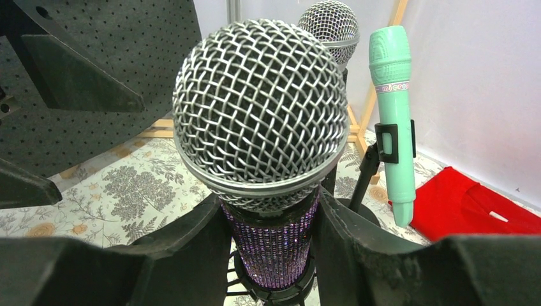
(1) By how much, and which way, is the purple microphone seen at (261, 125) off to the side of the gripper? Use m.
Solution: Left by 0.002 meters.
(2) how far is the mint-green microphone seen at (389, 57) away from the gripper tips
Use m.
Solution: Roughly 0.233 meters.
